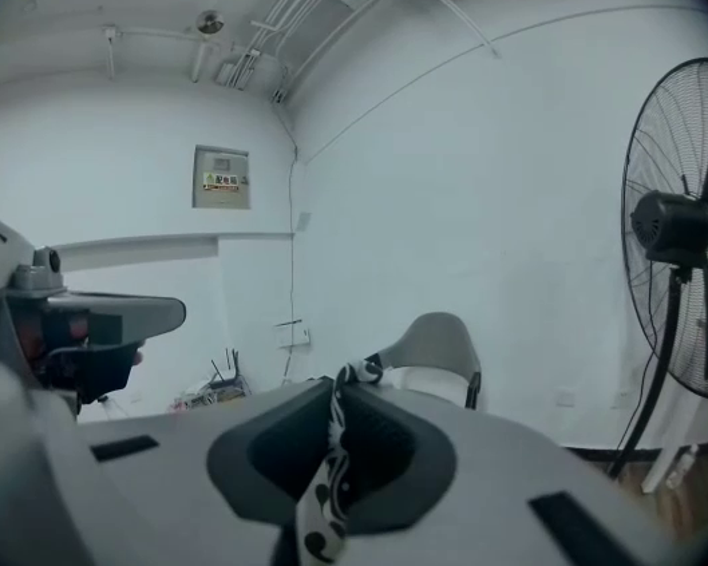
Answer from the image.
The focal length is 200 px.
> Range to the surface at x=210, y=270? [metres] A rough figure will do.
1.36 metres
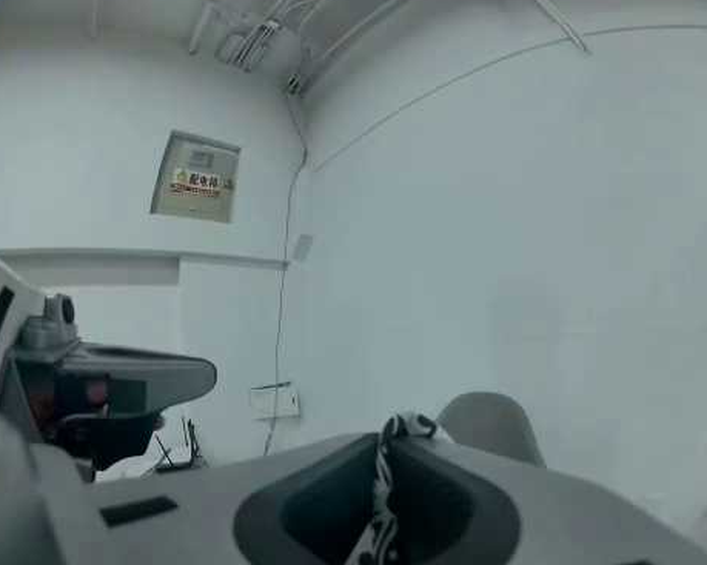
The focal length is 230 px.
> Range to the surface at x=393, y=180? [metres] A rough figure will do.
1.13 metres
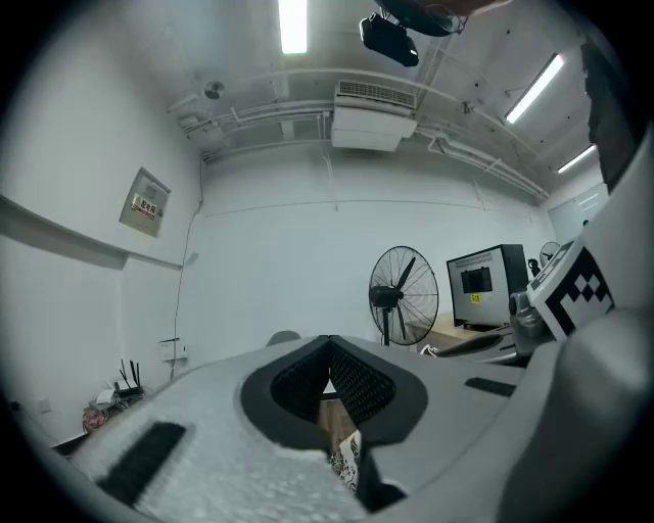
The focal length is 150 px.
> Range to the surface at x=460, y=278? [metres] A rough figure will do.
0.85 metres
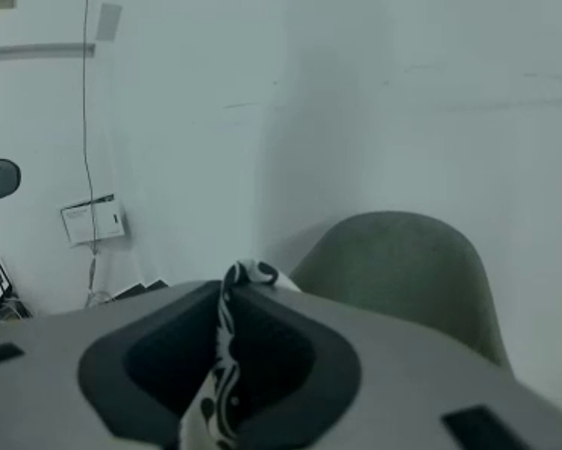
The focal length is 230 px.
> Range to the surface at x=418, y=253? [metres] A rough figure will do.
0.39 metres
